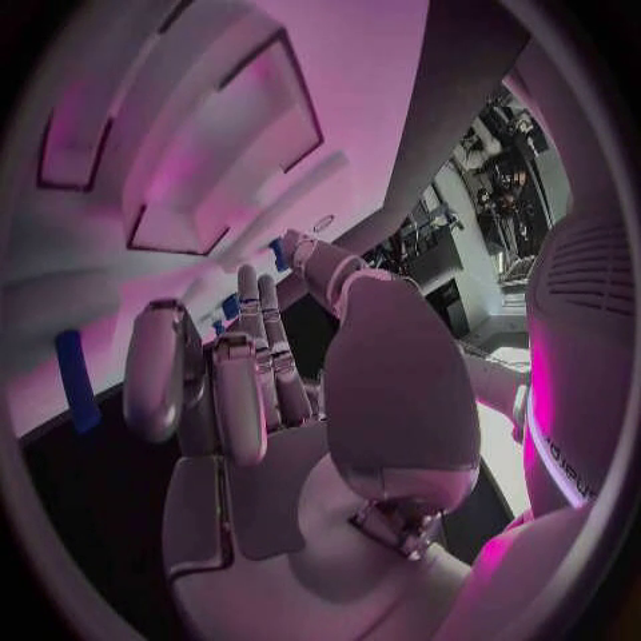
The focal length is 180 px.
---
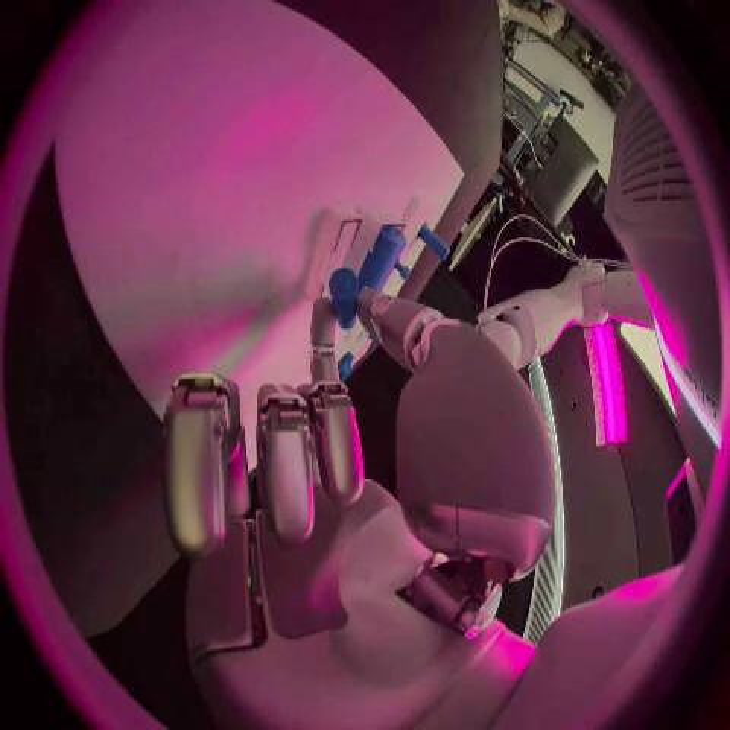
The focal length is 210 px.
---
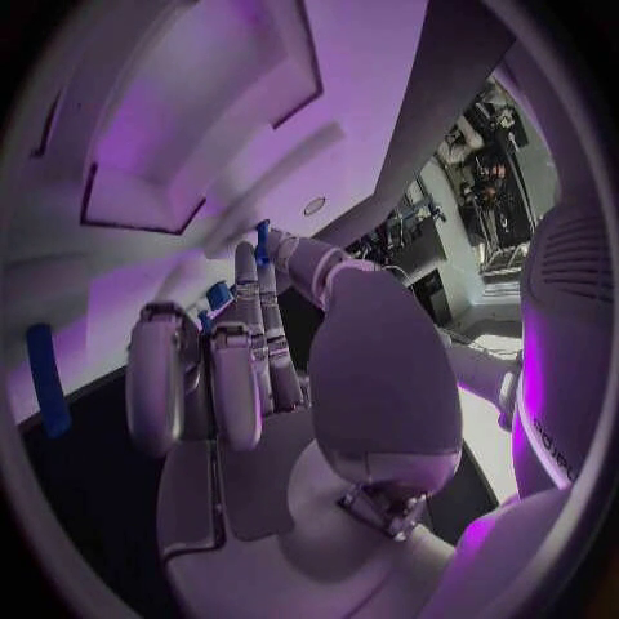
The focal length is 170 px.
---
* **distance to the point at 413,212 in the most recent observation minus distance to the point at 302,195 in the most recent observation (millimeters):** 1112
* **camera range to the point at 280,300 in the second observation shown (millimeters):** 121
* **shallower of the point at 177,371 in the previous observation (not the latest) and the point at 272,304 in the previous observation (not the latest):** point at 177,371 in the previous observation (not the latest)
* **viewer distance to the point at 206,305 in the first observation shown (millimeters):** 169
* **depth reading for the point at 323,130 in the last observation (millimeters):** 75
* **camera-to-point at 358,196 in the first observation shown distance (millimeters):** 163
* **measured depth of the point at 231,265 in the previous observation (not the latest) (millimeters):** 76
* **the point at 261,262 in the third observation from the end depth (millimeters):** 160
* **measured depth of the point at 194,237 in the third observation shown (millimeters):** 92
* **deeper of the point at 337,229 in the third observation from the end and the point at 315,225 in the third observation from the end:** point at 337,229 in the third observation from the end
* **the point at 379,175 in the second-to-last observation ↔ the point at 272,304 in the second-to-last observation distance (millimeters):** 98
